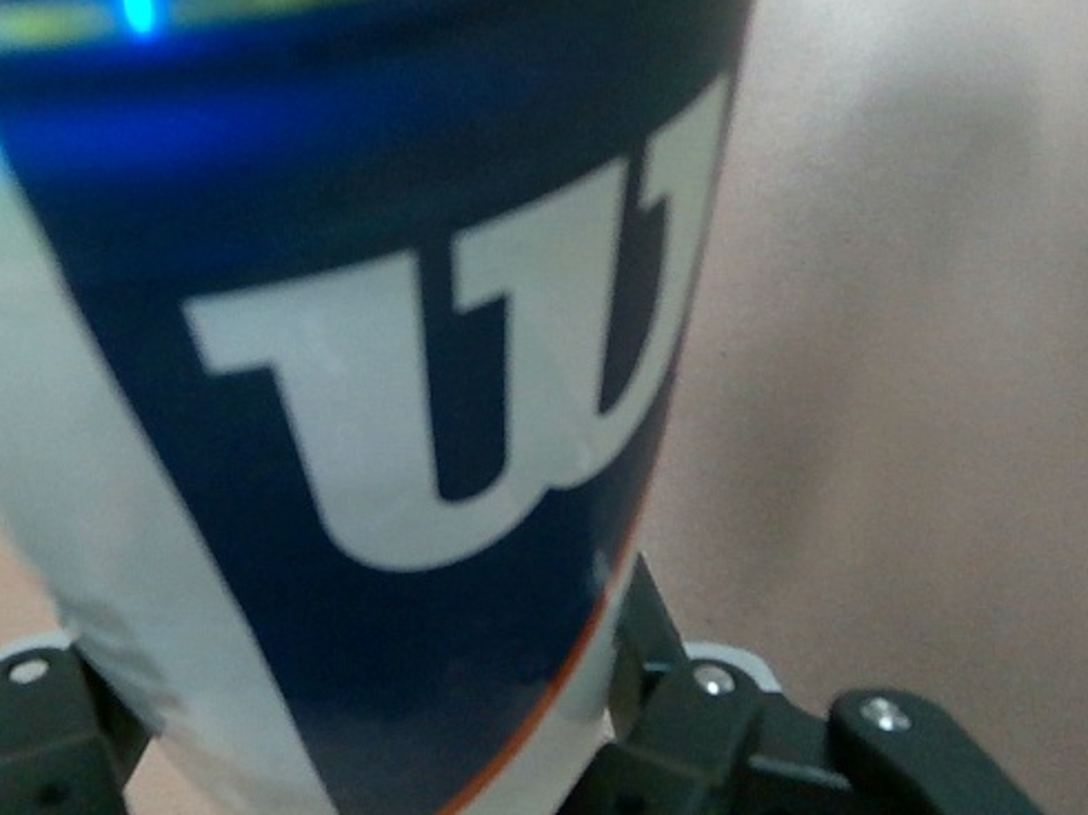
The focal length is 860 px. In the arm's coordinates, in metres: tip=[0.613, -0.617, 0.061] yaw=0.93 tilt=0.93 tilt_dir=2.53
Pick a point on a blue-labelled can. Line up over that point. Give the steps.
Blue-labelled can: at (378, 349)
Going straight down, the gripper lands at: (423, 738)
Gap right in the image ≈ 0.012 m, after correcting for the viewing angle (in raw pixels, the point is left of the landing spot)
Gap up in the image ≈ -0.038 m, after correcting for the viewing angle (in raw pixels, the point is above the landing spot)
Image right, in the arm's axes = (cos(yaw), sin(yaw)) = (cos(0.93), sin(0.93)) = (0.598, 0.802)
Image up, in the arm's axes = (-sin(yaw), cos(yaw)) = (-0.802, 0.598)
Move = gap right × image right + gap up × image up = 0.012 × (0.598, 0.802) + (-0.038) × (-0.802, 0.598) = (0.038, -0.013) m
New position = tip + move = (0.613, -0.617) + (0.038, -0.013) = (0.651, -0.630) m
Length of the move = √(0.038² + (-0.013)²) = 0.040 m
Already lined up (within 0.02 m)? 0.040 ≥ 0.02, so no
